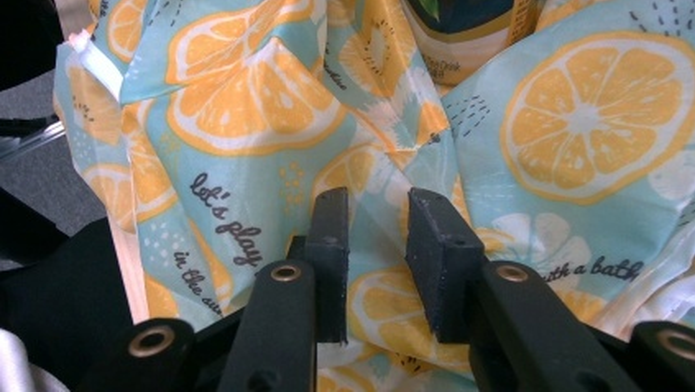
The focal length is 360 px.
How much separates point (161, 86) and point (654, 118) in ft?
0.46

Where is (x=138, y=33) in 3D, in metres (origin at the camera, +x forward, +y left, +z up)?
(0.123, 0.073, 0.057)

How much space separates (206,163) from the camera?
0.330 feet

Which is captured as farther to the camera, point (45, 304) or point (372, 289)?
point (45, 304)

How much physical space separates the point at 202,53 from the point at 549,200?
11.9 centimetres

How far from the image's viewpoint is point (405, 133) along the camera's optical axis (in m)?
0.14

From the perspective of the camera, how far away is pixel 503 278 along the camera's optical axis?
6.9 cm

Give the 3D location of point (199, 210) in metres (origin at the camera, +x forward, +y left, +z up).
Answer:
(0.101, 0.042, -0.004)

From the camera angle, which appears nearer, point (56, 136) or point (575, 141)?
point (575, 141)

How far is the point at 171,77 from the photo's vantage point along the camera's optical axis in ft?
0.37

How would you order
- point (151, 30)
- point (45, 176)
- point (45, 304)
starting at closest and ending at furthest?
point (151, 30)
point (45, 304)
point (45, 176)

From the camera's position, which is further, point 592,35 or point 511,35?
point 511,35

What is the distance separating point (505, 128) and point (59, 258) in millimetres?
317

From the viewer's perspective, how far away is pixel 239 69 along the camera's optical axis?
106mm

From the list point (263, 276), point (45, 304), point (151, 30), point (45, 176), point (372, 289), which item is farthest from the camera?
point (45, 176)

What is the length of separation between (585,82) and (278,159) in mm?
92

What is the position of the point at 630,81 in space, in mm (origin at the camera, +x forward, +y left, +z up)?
(94, -75, 31)

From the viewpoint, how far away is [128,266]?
146mm

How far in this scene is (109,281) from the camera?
245mm

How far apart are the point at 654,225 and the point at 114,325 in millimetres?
281

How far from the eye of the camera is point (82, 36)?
0.13 metres

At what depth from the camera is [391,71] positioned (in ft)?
0.46

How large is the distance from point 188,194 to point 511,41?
0.12 metres
